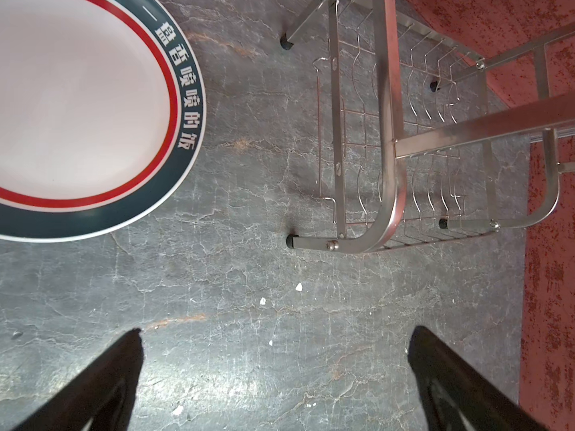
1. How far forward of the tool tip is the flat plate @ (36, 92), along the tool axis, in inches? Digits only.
5.3
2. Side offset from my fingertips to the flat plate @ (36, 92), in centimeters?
left 16.8
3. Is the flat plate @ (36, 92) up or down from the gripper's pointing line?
up
